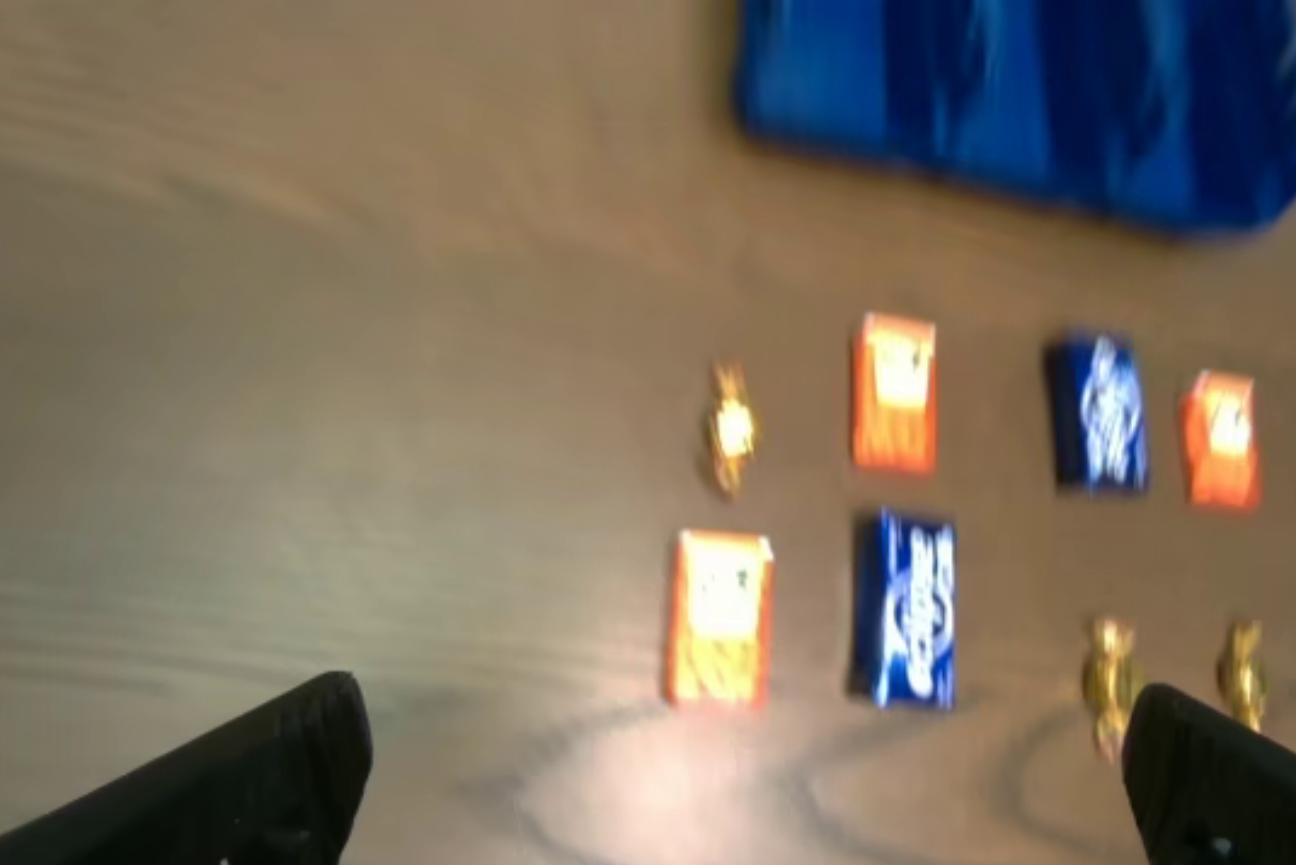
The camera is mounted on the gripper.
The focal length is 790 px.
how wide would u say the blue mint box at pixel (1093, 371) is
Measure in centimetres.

Somewhere near 4.4 centimetres.

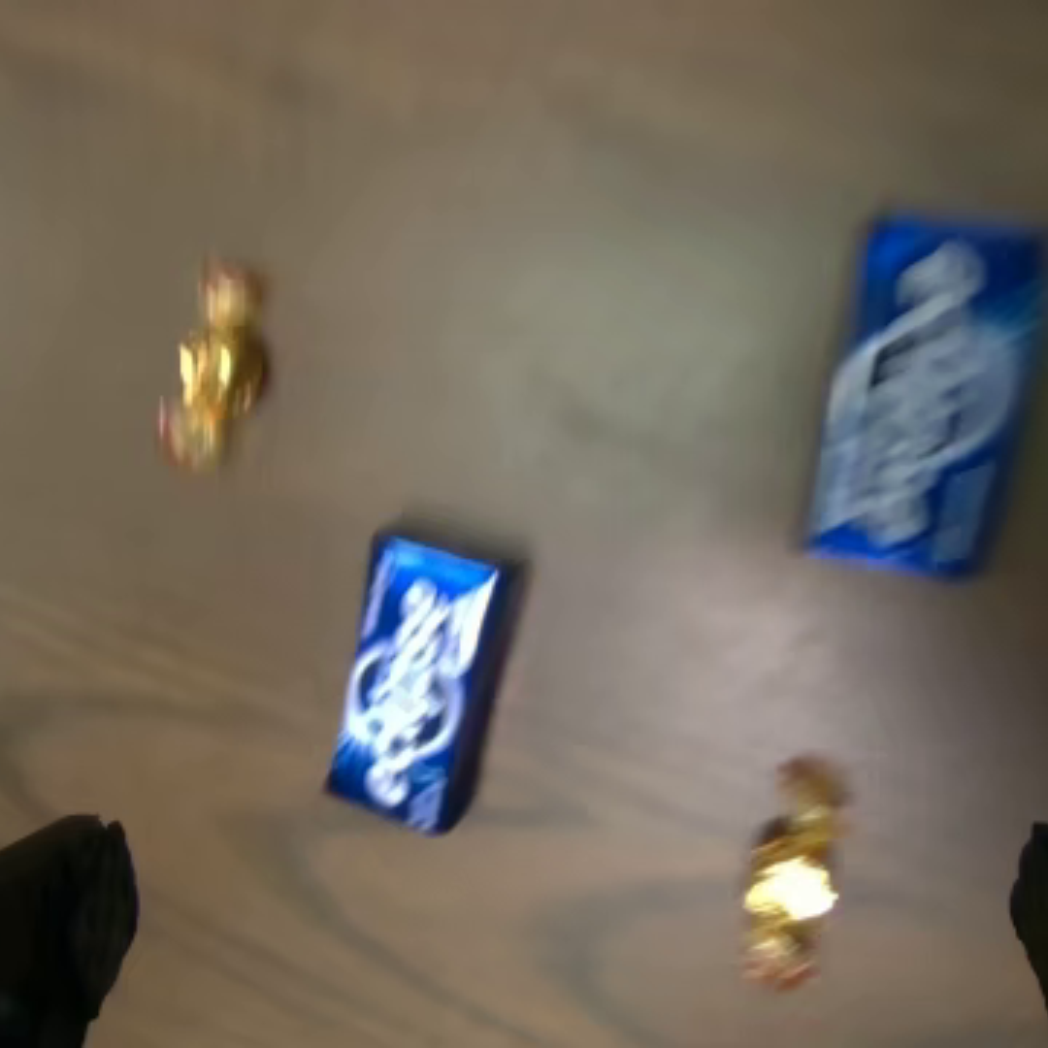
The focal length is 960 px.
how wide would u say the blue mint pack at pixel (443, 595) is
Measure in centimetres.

Somewhere near 3.8 centimetres.

